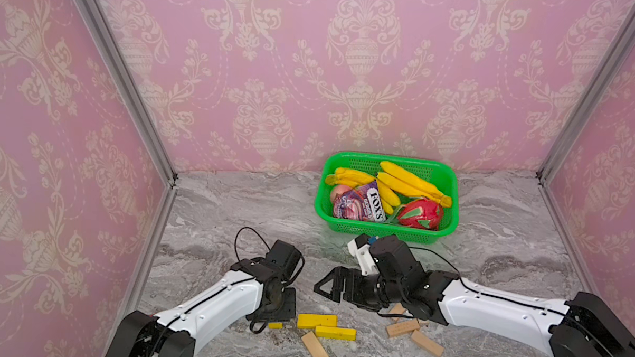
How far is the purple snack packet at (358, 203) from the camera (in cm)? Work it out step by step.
Edge pixels: (332, 205), (383, 201)
Physical span: about 14.2 cm
Span in the image = sqrt((383 - 332)^2 + (205 - 201)^2) = 51 px
Focal length: about 390 px
Distance = focal length * physical span / span in the image = 390 * 14.2 / 51 = 108.6 cm
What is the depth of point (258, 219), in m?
1.12
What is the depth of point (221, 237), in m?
1.08
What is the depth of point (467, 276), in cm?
100.7
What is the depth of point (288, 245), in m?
0.75
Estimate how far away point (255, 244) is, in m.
1.07
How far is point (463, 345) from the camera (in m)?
0.89
